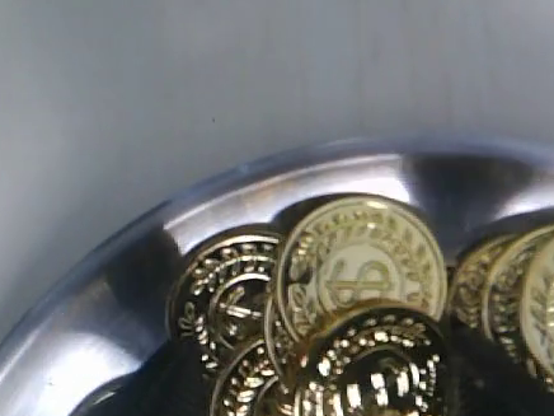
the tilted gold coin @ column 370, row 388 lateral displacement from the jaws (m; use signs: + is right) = 0.009
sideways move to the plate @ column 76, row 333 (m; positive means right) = -0.049
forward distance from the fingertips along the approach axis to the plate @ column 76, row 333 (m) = 0.010
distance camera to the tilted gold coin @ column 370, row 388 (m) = 0.116
